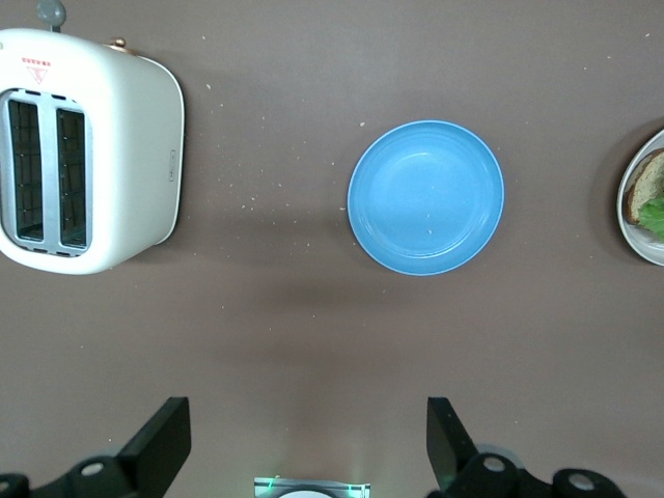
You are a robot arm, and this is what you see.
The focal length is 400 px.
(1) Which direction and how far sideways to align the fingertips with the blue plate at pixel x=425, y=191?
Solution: 0.127m to the right
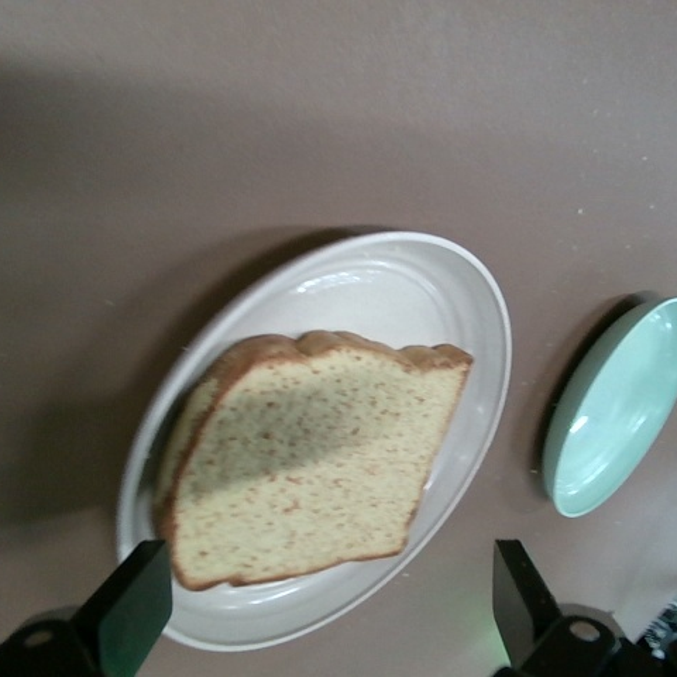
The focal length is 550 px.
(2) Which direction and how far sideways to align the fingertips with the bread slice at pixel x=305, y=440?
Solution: 0.016m to the left
